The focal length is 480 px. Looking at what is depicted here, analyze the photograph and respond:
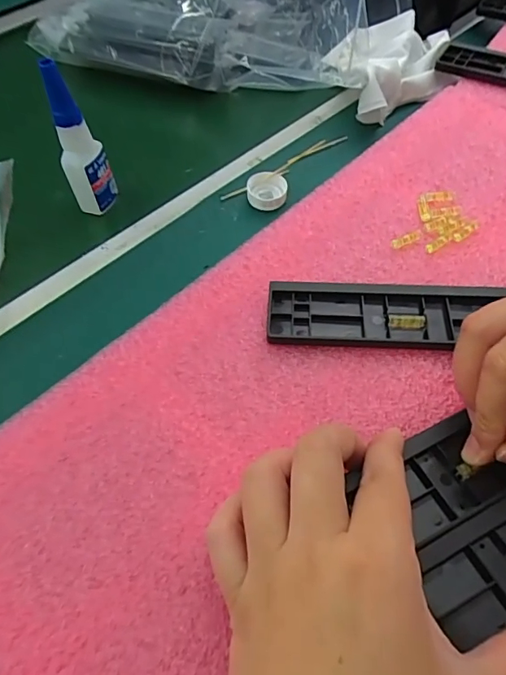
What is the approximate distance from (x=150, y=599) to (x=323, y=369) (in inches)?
5.56

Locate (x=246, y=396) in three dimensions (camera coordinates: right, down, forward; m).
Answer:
(-0.004, 0.032, 0.261)

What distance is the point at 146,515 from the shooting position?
0.227m

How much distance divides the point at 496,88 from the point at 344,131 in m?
0.135

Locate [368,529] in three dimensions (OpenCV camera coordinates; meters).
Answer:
(0.041, 0.069, 0.171)

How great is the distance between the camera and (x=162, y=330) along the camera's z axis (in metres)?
0.285

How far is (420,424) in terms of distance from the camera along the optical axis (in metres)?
0.248

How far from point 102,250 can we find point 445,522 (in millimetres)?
286

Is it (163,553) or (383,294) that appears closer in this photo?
(163,553)

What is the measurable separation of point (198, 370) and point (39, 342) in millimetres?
120

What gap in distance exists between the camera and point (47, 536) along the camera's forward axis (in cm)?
22.1

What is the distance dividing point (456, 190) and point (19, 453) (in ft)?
1.083

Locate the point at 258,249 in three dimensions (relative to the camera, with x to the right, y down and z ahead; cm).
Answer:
(0.4, -5.9, 32.0)

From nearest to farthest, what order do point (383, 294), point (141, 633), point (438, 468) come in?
point (141, 633)
point (438, 468)
point (383, 294)

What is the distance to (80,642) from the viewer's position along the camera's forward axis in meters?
0.199

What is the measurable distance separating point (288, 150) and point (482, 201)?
0.157 m

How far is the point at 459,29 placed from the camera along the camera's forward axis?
52.1 centimetres

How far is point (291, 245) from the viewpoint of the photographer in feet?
1.058

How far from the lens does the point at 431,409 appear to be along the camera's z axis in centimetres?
25.3

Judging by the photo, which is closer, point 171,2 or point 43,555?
point 43,555

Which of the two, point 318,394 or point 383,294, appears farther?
point 383,294

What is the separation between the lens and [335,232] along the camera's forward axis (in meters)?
0.328

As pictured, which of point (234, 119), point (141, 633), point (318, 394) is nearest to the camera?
point (141, 633)
